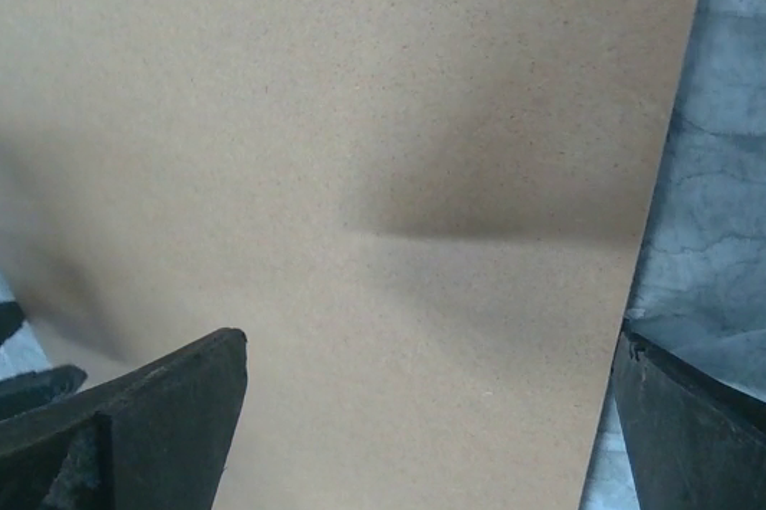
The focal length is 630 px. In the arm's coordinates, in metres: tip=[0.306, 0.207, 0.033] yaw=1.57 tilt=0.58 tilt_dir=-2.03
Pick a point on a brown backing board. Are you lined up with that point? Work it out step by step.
Brown backing board: at (298, 132)
Going straight down, the gripper lands at: (474, 291)
Offset right in the picture: about -0.053 m
Offset up in the picture: about 0.034 m
Picture right, in the arm's axes = (cos(yaw), sin(yaw)) = (cos(1.57), sin(1.57)) = (0.001, 1.000)
Picture up, in the arm's axes = (-sin(yaw), cos(yaw)) = (-1.000, 0.001)
Move = offset right * picture right + offset up * picture up = -0.053 * (0.001, 1.000) + 0.034 * (-1.000, 0.001) = (-0.034, -0.053) m
Target = tip + move = (0.306, 0.207) + (-0.034, -0.053) = (0.272, 0.154) m
Length of the move = sqrt((-0.034)^2 + (-0.053)^2) = 0.063 m
Lined up (within 0.02 m)? 0.063 >= 0.02, so no
